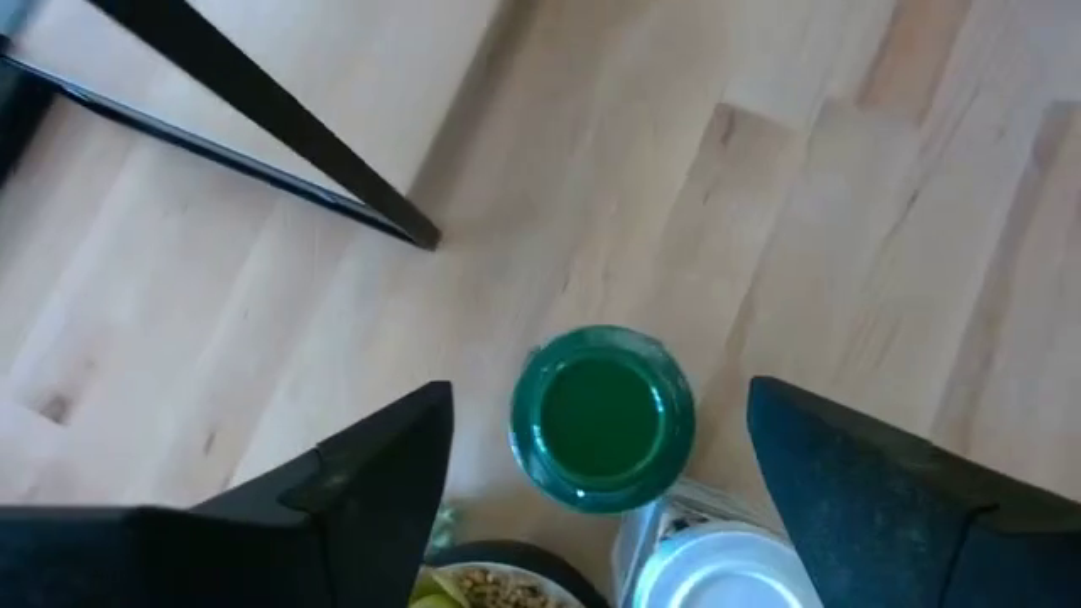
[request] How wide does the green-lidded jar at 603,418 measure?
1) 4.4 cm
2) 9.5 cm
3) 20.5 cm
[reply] 1
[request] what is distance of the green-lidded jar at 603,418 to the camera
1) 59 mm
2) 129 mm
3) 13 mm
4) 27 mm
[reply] 2
